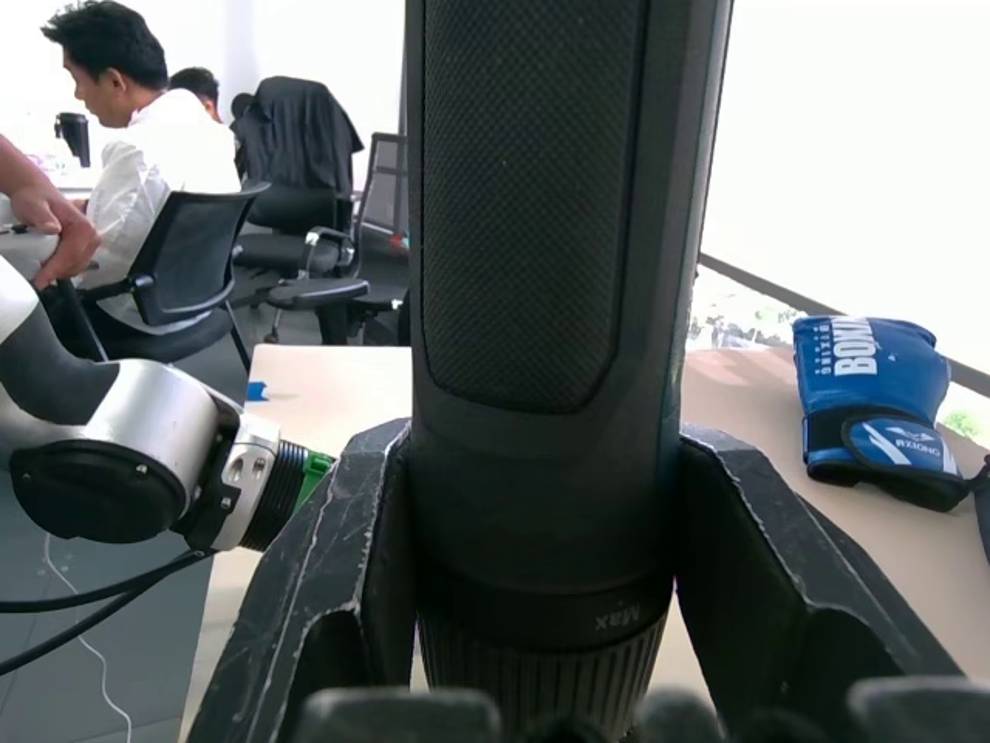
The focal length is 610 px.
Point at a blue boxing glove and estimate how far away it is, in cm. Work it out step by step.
Pixel: (871, 375)
Endpoints: (804, 420), (938, 408)
Size in pixels = √((938 − 804)² + (420 − 408)²) = 135 px
Actual size ≈ 14.2 cm
Depth = focal length × actual size ÷ size in pixels = 610 × 14.2 ÷ 135 = 64.2 cm
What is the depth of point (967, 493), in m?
0.53
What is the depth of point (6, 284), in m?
0.24
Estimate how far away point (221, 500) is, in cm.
27.0
